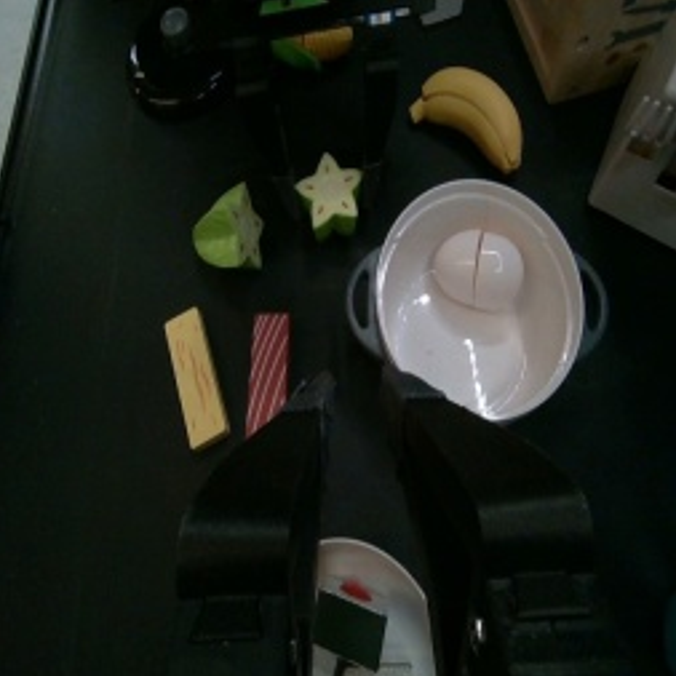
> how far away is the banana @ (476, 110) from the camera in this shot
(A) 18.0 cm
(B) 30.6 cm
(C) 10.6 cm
B
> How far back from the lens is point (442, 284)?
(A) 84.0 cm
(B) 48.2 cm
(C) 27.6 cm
C
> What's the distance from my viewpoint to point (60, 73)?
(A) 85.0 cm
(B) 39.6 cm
B
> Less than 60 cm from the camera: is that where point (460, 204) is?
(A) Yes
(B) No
A
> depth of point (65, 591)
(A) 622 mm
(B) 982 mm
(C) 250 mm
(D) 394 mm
C
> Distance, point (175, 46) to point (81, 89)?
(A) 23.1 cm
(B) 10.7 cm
B
